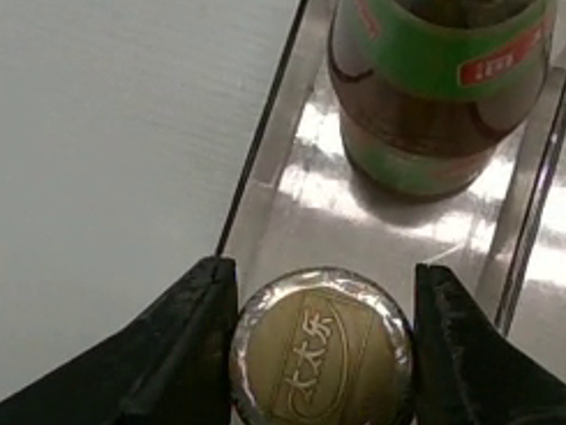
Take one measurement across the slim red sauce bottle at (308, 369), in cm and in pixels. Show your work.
Actual size ≈ 1.9 cm
Edges: (229, 369), (412, 369)
Size in the image = 412 - 229 = 183 px
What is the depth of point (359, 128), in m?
0.221
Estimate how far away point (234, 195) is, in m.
0.299
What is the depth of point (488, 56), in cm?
16.0
